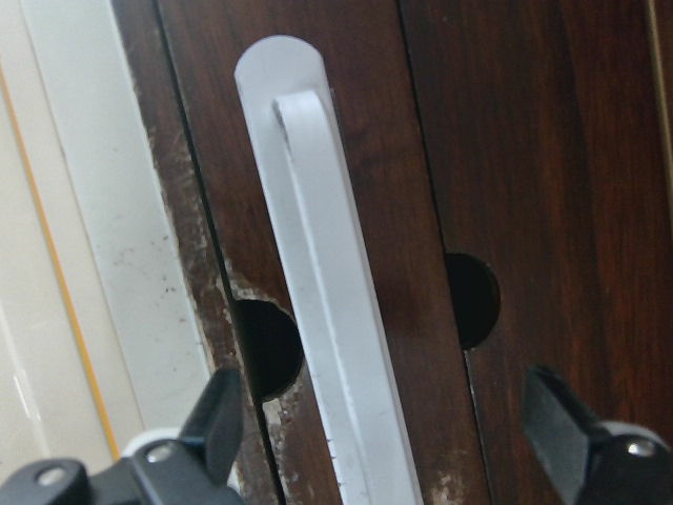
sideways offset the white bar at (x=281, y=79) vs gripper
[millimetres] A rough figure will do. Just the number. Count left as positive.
33
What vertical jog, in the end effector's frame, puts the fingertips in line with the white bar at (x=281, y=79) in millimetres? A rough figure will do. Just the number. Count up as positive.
92
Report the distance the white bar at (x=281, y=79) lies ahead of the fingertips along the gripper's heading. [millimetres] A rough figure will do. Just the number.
21
